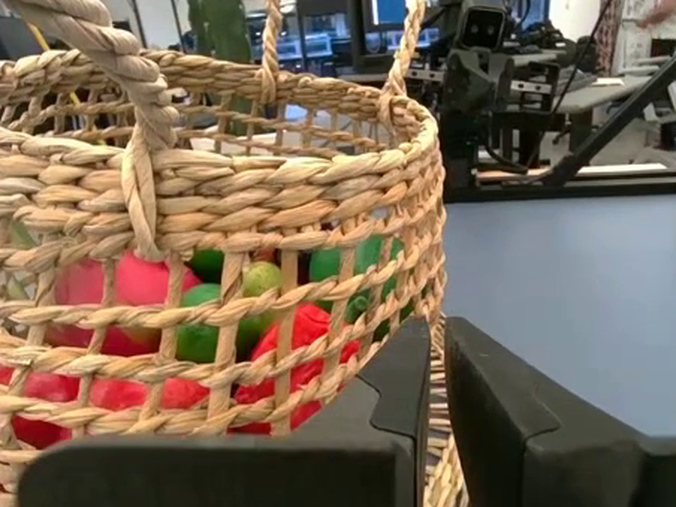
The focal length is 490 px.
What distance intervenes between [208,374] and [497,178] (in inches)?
25.81

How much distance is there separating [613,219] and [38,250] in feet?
2.002

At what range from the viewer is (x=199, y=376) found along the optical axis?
172 mm

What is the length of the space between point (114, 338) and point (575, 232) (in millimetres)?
532

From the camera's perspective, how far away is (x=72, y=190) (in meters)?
0.169

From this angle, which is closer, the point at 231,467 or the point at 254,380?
the point at 231,467

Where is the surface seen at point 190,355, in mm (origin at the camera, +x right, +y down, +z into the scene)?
(-53, 37, 181)

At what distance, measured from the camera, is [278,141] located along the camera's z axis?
41.4 centimetres

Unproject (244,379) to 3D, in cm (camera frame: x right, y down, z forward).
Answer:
(-3.3, 4.5, 17.6)

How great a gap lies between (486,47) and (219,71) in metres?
0.326

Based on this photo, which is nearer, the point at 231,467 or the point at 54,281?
the point at 231,467

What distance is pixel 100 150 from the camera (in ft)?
0.546

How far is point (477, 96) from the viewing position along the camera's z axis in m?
0.481

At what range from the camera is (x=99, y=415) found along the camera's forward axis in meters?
0.175

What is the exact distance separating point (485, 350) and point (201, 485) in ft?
0.194

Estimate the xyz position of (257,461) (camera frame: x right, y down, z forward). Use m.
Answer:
(-0.006, 0.015, 0.036)

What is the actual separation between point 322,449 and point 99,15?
10.0cm

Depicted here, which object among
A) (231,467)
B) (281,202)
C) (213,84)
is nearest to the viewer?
(231,467)

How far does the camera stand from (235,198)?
16.5cm

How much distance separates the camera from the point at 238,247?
0.167m

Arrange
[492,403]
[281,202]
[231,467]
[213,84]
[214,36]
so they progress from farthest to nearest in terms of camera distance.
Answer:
[214,36] > [213,84] > [281,202] > [492,403] > [231,467]

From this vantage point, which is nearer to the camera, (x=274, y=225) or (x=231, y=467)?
(x=231, y=467)

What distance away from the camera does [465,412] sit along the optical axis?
82 millimetres
